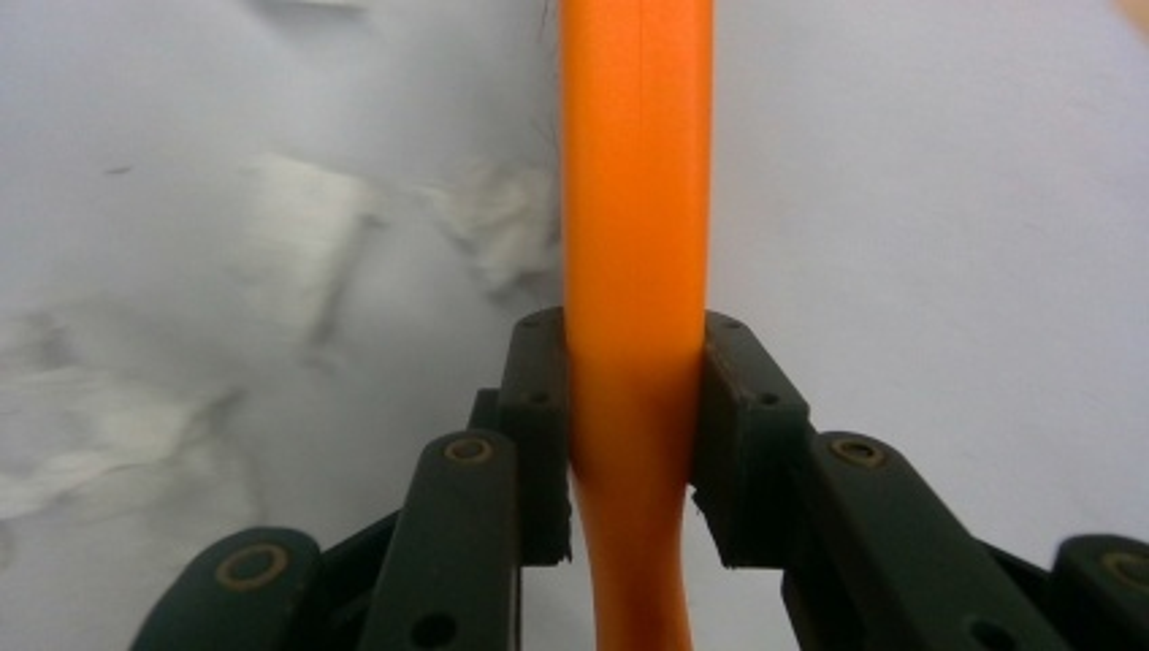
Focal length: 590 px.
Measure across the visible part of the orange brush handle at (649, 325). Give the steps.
Physical size: about 2.1 cm
Edge pixels: (567, 325), (703, 325)
Size in the image = 703 - 567 = 136 px
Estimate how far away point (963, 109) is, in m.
0.176
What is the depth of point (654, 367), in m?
0.089
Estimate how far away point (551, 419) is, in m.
0.076
